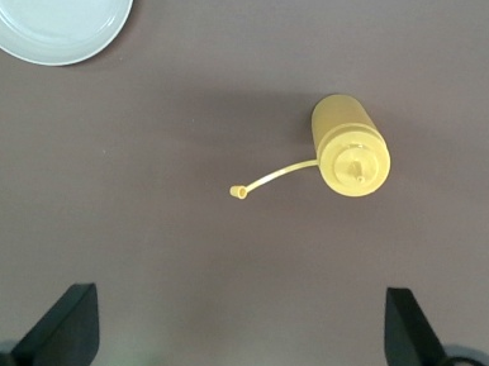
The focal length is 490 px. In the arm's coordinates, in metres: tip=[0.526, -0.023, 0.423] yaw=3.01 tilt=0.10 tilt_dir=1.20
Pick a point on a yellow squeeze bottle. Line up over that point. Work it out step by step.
Yellow squeeze bottle: at (350, 147)
Where the gripper would land: (274, 93)
Gap right in the picture ~ 0.069 m
Gap up in the picture ~ -0.020 m
Picture right, in the arm's axes = (cos(yaw), sin(yaw)) = (cos(3.01), sin(3.01)) = (-0.991, 0.131)
Picture up, in the arm's axes = (-sin(yaw), cos(yaw)) = (-0.131, -0.991)
Move = gap right * picture right + gap up * picture up = 0.069 * (-0.991, 0.131) + (-0.020) * (-0.131, -0.991) = (-0.066, 0.029) m
Goal = tip + move = (0.526, -0.023) + (-0.066, 0.029) = (0.460, 0.006) m
Distance to move = sqrt((-0.066)**2 + 0.029**2) = 0.072 m
Lined up already (within 0.02 m)? 0.072 >= 0.02, so no
